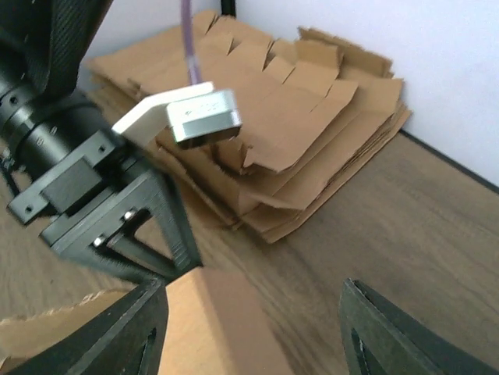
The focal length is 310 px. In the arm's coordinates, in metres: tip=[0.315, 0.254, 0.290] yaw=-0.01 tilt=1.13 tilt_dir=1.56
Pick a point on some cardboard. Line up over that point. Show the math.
Cardboard: pixel (219, 333)
Going straight down, the gripper lands at: (251, 344)
Offset right in the picture ≈ -0.015 m
Offset up in the picture ≈ 0.001 m
Picture right, in the arm's axes = (cos(yaw), sin(yaw)) = (cos(-0.01), sin(-0.01)) = (1.000, -0.010)
Picture up, in the arm's axes = (-sin(yaw), cos(yaw)) = (0.010, 1.000)
Move = offset right * picture right + offset up * picture up = -0.015 * (1.000, -0.010) + 0.001 * (0.010, 1.000) = (-0.015, 0.001) m
Target = tip + move = (0.315, 0.254) + (-0.015, 0.001) = (0.300, 0.255) m
Length of the move = sqrt((-0.015)^2 + 0.001^2) = 0.015 m
Already lined up (within 0.02 m)? 0.015 < 0.02, so yes
